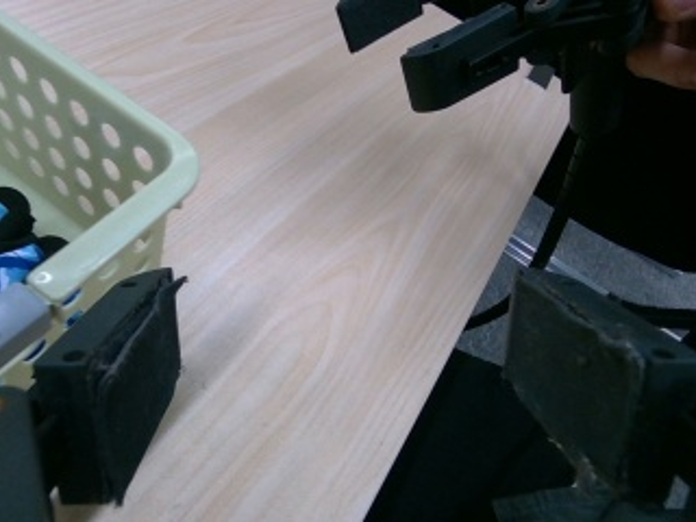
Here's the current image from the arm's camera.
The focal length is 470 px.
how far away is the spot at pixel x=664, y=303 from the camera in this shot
Depth: 155.2 centimetres.
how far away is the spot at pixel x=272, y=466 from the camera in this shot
Depth: 18.1 centimetres.
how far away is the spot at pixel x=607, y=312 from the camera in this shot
Depth: 7.8 centimetres.
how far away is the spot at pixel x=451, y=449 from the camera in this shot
Depth: 32.2 centimetres.
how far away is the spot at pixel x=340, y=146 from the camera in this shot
Depth: 30.9 centimetres.
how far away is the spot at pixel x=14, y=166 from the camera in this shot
Depth: 20.4 centimetres.
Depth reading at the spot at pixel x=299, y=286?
23.4 centimetres, roughly.
